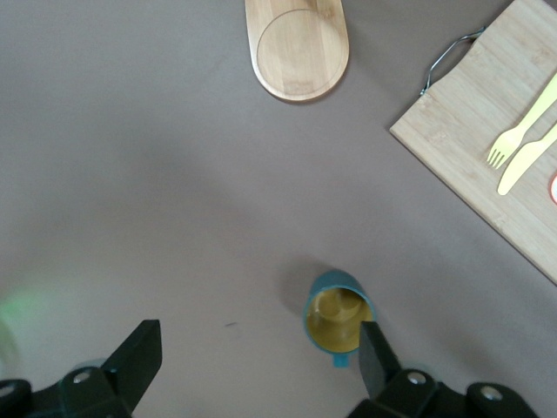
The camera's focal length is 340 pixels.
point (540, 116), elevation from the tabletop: 2 cm
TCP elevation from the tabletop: 32 cm
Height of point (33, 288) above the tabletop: 0 cm
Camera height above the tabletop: 48 cm
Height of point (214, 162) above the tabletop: 0 cm
